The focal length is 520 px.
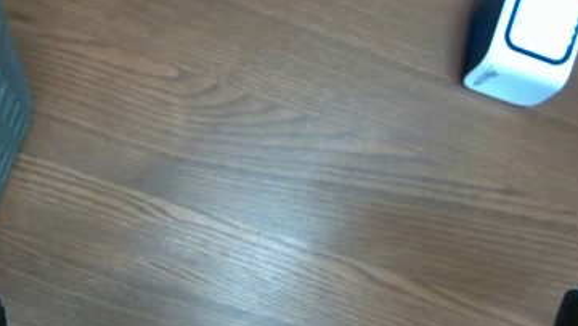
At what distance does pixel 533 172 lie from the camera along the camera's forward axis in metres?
0.559

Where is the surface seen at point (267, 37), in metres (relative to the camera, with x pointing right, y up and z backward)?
(-0.022, 0.127, -0.521)

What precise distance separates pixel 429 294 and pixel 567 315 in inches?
17.37

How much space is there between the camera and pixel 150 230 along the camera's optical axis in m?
0.462

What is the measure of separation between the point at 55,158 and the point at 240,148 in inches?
6.51

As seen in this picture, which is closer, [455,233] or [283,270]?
[283,270]

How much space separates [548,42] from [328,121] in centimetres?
22.8

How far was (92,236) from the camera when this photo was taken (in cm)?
45.0

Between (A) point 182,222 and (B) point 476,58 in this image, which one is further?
(B) point 476,58

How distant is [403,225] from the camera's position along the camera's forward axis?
0.516 metres

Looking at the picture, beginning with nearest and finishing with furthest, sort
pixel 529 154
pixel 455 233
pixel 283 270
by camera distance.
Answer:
1. pixel 283 270
2. pixel 455 233
3. pixel 529 154

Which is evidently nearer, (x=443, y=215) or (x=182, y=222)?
(x=182, y=222)

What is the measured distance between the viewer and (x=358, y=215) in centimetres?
50.7

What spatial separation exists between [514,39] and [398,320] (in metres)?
0.291

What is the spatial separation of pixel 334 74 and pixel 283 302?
22.8 centimetres

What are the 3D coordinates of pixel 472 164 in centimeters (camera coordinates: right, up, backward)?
(18.9, -0.1, -54.5)

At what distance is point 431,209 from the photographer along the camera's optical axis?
0.525 metres

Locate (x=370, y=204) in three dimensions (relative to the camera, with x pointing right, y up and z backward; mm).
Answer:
(78, -40, -512)

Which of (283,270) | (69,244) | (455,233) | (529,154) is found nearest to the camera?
(69,244)

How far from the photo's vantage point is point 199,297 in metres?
0.461

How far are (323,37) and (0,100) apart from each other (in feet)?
1.033

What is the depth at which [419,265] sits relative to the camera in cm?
51.1

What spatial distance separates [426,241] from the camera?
517 millimetres
